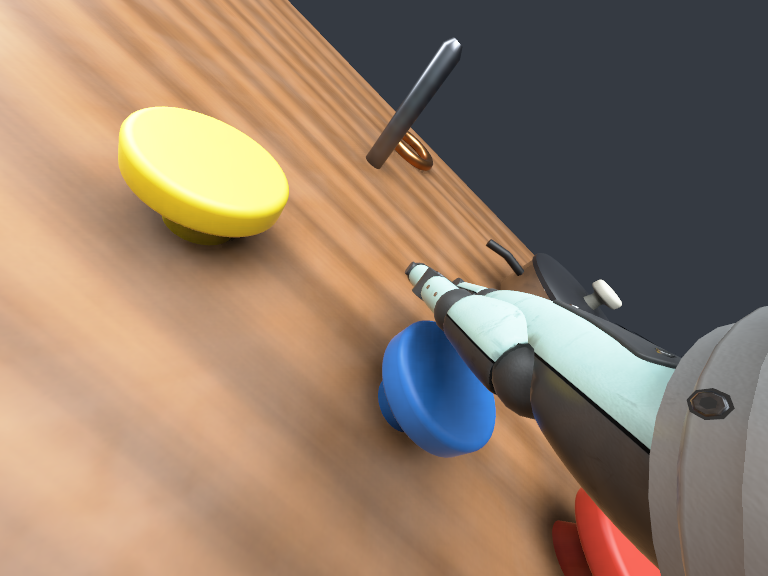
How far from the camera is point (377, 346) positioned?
0.588ft

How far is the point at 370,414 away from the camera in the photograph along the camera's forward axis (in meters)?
0.15

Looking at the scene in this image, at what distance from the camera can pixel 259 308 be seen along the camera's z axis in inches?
5.68

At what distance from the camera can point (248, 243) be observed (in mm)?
163

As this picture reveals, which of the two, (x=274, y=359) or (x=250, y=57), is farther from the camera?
(x=250, y=57)

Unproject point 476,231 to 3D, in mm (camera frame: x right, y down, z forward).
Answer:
(145, -88, 442)

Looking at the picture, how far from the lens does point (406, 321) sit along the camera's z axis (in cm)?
21.1

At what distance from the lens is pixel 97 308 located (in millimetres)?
105

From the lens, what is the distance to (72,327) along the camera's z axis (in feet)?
0.32

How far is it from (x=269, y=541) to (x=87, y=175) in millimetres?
172

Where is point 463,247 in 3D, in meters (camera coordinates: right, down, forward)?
(0.104, -0.053, 0.369)

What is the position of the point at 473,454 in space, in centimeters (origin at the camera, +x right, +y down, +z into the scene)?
(5.6, 10.5, 17.8)

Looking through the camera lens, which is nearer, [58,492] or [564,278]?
[58,492]

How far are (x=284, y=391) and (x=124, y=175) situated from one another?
107mm

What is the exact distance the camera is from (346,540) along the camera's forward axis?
111mm

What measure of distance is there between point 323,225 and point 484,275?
228 millimetres

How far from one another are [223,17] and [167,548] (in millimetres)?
457

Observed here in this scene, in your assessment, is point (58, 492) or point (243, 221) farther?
point (243, 221)

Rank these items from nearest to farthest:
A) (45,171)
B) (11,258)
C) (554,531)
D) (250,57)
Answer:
(11,258), (45,171), (554,531), (250,57)

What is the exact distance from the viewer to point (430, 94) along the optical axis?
28.4cm

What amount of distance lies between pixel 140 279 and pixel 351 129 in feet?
1.05

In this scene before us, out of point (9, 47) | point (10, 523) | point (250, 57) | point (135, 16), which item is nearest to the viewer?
point (10, 523)

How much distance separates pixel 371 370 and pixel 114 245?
134mm
